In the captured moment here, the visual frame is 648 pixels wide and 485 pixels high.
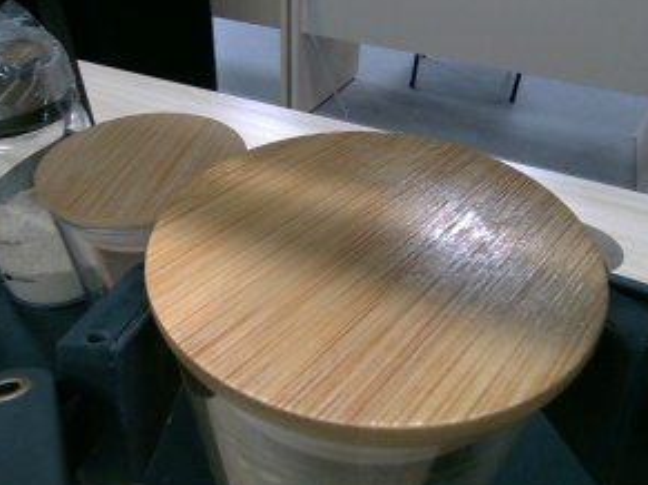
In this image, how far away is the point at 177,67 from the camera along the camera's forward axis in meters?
1.355

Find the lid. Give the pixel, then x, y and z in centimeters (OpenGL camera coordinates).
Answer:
(375,279), at (0.6, -0.4, -5.8)

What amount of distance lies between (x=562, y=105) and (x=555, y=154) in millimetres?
446

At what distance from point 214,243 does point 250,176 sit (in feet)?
0.052

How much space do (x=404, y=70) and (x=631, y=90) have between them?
1.116 meters

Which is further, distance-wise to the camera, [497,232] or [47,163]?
[47,163]

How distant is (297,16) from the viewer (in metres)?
1.576

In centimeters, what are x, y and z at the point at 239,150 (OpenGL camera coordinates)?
(-2.9, 3.1, -16.4)

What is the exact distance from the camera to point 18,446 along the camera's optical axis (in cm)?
4.9

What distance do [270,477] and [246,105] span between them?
40.0cm

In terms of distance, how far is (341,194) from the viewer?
0.071 m

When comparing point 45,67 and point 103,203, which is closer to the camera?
point 103,203

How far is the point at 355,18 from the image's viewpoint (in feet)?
5.010

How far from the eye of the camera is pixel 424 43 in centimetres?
148.5

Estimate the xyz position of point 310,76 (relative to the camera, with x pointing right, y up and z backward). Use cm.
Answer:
(-5.0, 60.5, -177.1)

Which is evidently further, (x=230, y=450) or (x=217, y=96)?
(x=217, y=96)

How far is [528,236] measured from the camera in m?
0.065

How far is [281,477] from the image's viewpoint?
0.198 ft
